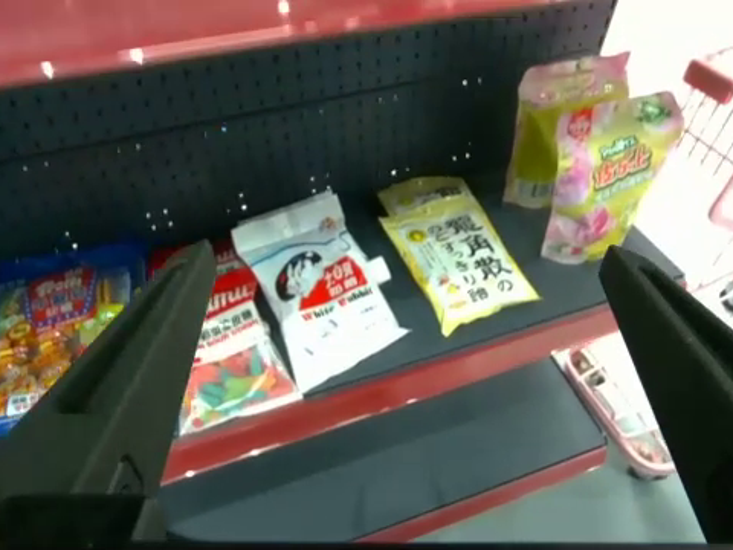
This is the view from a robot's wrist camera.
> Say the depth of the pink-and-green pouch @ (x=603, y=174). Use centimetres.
57.3 centimetres.
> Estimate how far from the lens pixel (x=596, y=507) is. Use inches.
36.1 inches.
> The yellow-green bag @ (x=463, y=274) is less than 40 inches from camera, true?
Yes.
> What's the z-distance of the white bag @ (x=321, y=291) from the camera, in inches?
22.5 inches.
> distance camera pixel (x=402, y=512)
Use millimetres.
811 millimetres.
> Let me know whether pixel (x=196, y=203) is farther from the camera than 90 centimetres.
No.
